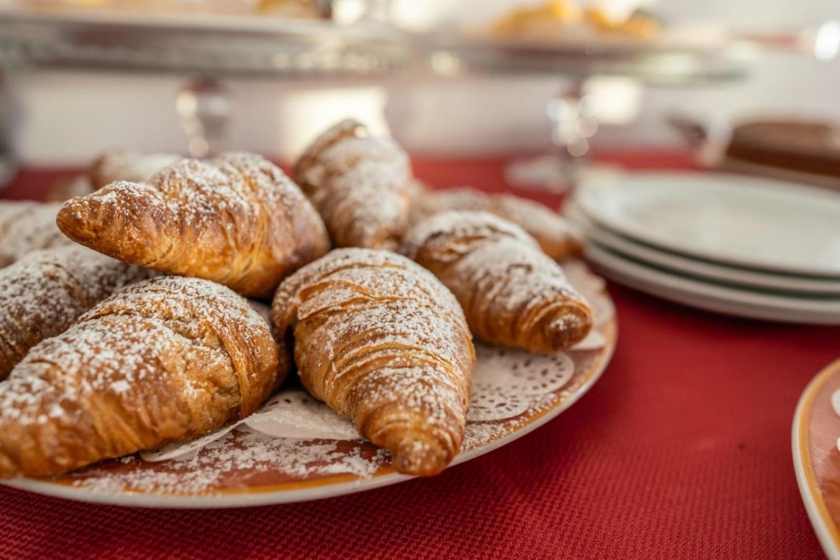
Compute the depth of the golden flaky croissant at (x=204, y=223) in camera coordinates. 387 millimeters
Check whether the distance from the camera to the silver serving stand at (x=574, y=77) exceeds 550 millimeters. Return a boolean. true
How far is the spot at (x=503, y=0) from me, looking through this camera? 1002 millimeters
Looking at this photo, would you say the spot at (x=724, y=318) is nearer to the camera than the spot at (x=212, y=199)? Return a boolean. false
How far away does the spot at (x=630, y=381) sit from the point where this was shot? 460 millimeters
What's the distance between the golden flaky croissant at (x=204, y=223) and the silver serving stand at (x=574, y=77)? 533 millimeters
